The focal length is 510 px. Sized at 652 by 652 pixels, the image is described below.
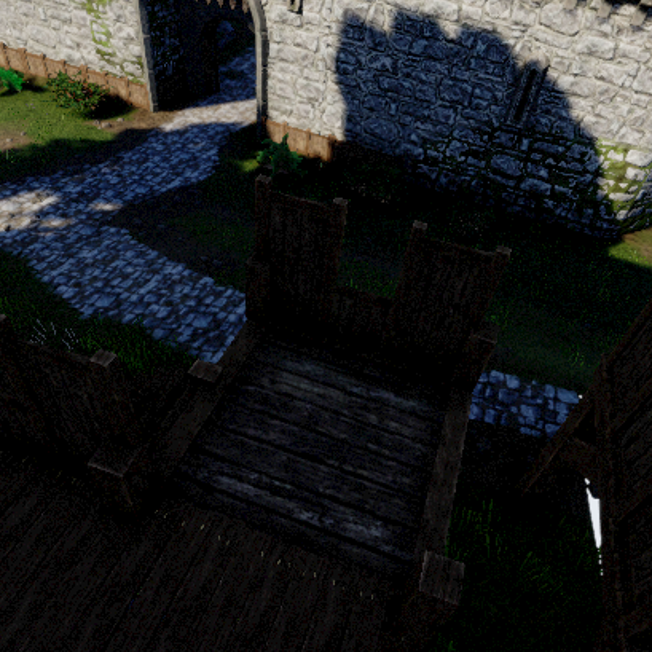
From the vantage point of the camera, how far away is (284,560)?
5.21 meters

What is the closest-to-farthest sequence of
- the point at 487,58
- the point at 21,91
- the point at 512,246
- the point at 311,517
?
1. the point at 311,517
2. the point at 487,58
3. the point at 512,246
4. the point at 21,91

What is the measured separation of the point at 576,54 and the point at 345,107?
8.20 meters

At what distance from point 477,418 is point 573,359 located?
452 centimetres

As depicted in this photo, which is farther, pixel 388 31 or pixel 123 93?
pixel 123 93

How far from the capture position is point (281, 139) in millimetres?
20893

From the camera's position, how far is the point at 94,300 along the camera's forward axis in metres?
13.6

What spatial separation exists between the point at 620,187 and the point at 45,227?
1936cm

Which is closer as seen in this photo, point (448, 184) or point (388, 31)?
point (388, 31)

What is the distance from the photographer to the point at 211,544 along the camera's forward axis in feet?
17.3

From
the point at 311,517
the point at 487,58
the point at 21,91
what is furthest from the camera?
the point at 21,91

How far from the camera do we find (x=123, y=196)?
1775 centimetres

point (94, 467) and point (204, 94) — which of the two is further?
point (204, 94)

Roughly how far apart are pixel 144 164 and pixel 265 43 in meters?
6.32

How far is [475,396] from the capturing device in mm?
10214

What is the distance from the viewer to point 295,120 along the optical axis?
797 inches

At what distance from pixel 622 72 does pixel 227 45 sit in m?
20.5

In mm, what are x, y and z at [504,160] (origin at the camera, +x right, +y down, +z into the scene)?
(6707, -6208, 18279)

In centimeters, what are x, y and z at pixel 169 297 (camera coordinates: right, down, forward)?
(-397, -77, 1350)

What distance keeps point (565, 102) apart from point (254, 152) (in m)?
11.8

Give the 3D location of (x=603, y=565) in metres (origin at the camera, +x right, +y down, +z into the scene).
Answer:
(2.57, 2.19, 4.62)

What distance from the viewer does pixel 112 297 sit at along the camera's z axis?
13.7m

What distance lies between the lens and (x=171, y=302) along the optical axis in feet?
43.8
